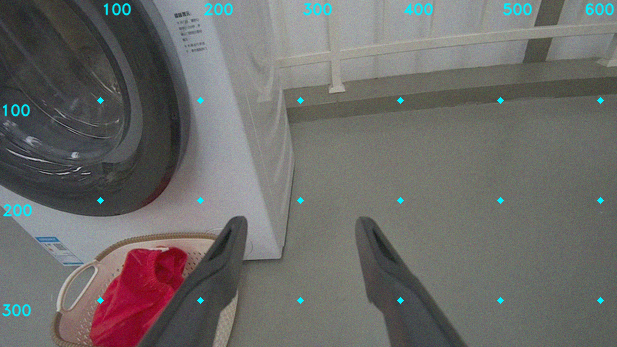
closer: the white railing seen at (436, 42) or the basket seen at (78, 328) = basket
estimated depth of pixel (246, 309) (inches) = 21.8
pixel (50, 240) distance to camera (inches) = 24.6
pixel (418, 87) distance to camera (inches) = 52.1
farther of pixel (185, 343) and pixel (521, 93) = pixel (521, 93)
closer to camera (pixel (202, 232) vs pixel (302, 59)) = pixel (202, 232)
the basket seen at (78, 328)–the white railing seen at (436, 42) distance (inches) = 61.5
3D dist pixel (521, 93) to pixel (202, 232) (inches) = 54.7
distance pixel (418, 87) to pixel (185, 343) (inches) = 56.5
